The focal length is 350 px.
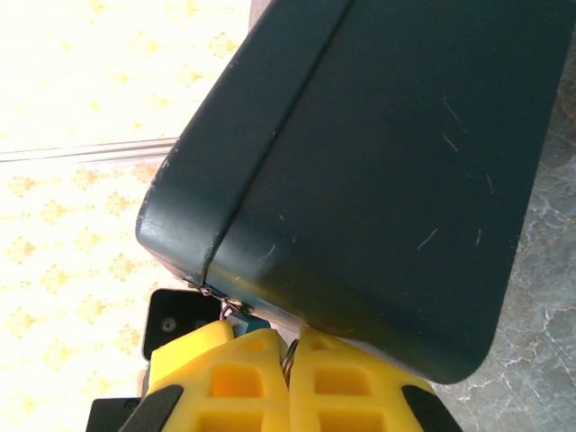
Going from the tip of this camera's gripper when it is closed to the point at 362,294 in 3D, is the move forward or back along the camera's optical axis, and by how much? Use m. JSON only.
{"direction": "back", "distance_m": 0.023}

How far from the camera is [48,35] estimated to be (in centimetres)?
50.4

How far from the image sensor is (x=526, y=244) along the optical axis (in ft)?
0.454

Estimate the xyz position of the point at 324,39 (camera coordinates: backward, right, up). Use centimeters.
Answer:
(-8.1, 0.8, 4.0)

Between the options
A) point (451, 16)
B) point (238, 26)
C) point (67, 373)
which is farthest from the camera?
point (67, 373)

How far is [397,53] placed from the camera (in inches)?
3.28

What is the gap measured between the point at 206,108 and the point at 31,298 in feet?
2.568

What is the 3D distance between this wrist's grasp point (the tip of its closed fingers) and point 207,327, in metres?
0.042

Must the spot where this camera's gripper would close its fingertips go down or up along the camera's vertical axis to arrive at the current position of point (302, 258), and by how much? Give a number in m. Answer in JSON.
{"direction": "up", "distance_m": 0.026}

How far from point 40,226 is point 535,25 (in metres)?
0.851

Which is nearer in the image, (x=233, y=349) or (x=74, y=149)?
(x=233, y=349)

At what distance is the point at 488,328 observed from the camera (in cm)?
7.3

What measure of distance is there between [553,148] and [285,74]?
10.4 centimetres

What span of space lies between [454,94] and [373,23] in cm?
2.6

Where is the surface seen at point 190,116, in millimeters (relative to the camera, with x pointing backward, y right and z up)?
(-747, -216, 206)

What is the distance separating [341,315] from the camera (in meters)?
0.072

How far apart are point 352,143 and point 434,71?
3.0 cm

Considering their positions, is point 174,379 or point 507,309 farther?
point 507,309

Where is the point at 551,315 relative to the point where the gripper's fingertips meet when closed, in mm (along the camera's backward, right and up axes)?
(-39, 99, -4)

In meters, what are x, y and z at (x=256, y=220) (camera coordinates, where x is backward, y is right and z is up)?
(-0.070, -0.007, -0.001)

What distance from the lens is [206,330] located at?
0.398ft

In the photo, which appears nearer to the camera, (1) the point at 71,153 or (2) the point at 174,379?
(2) the point at 174,379

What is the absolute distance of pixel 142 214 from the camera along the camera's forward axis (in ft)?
0.233

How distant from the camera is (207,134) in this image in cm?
7.3

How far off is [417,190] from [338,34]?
0.041 meters

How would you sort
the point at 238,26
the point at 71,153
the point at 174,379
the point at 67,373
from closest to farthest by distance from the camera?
the point at 174,379, the point at 238,26, the point at 67,373, the point at 71,153

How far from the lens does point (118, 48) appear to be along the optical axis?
1.800ft
